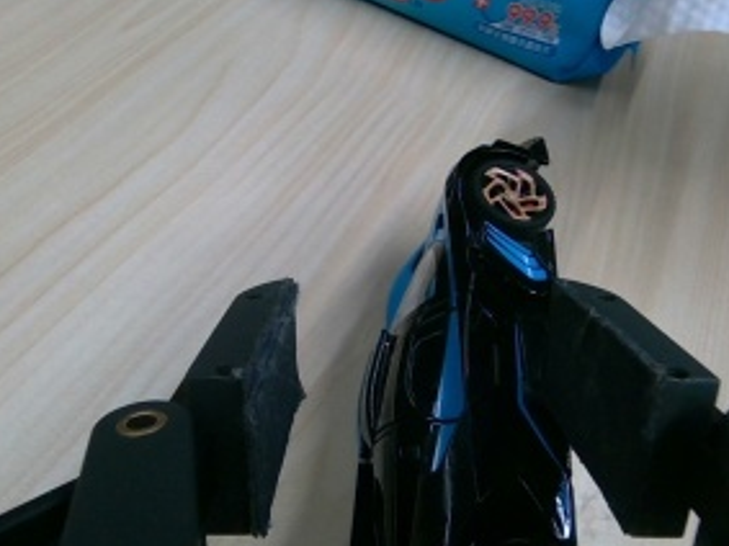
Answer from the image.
what depth is point (441, 292) at
Report lengths in cm. Just the number.
10
Judging from the image, how far is point (122, 475) from point (336, 60), in cm? Just the number.
23
Which is closest to the camera between point (372, 145) and point (122, 475)?
point (122, 475)
I want to know how far point (114, 109) is from the camera. Report lengths in cm. Just the number.
22
What's the camera's distance to point (351, 470), in cm? Just the number.
16
Please tell me the depth of point (243, 63) as seen from the camera. Report lengths in cm. Just the number.
25
Distance between point (441, 292) and point (372, 145) please
Report lengths in cm. Just the number.
14
Find the distance between point (336, 60) and the camera. Report lengths in cm. Just the number.
26
